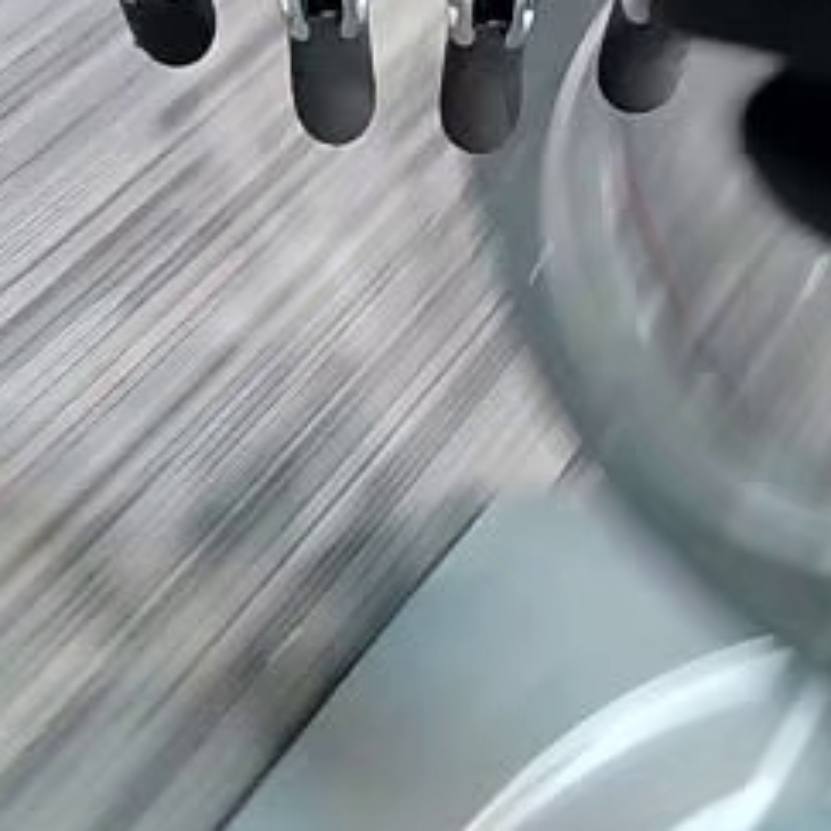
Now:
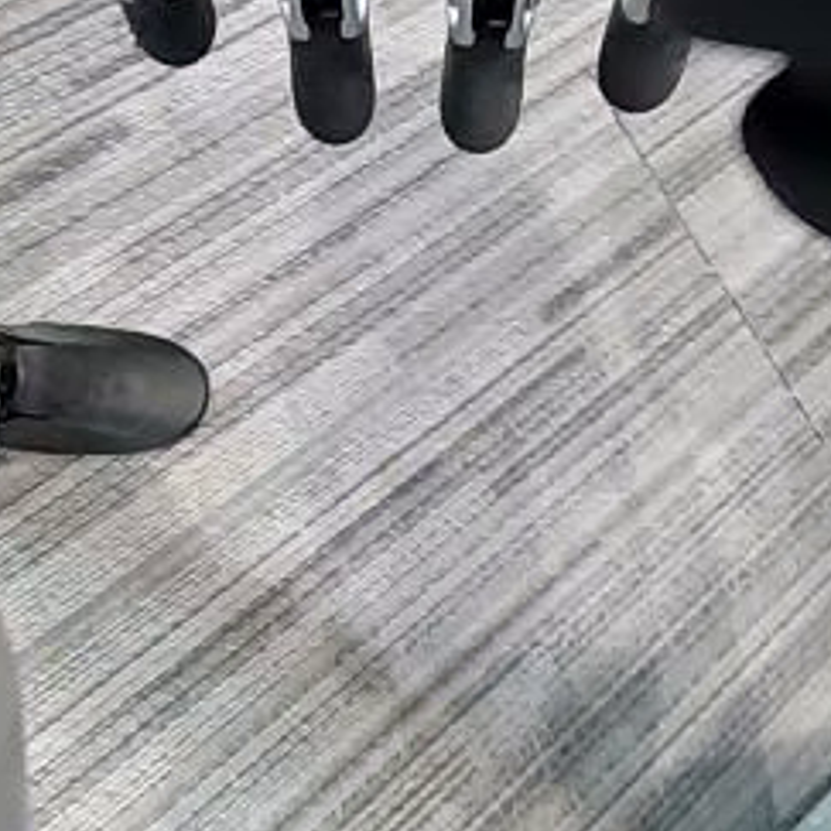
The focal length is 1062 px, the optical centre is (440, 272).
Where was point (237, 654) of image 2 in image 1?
out of view
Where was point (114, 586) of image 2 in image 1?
out of view
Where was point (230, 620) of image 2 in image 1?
out of view
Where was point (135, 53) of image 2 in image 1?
out of view
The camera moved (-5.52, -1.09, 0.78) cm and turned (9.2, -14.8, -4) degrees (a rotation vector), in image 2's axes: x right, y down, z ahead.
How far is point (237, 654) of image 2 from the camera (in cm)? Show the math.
Same point in image 1: out of view, so can't triangulate
Depth ≈ 51.7 cm
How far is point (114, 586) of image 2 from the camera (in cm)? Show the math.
Same point in image 1: out of view, so can't triangulate
Depth ≈ 50.2 cm
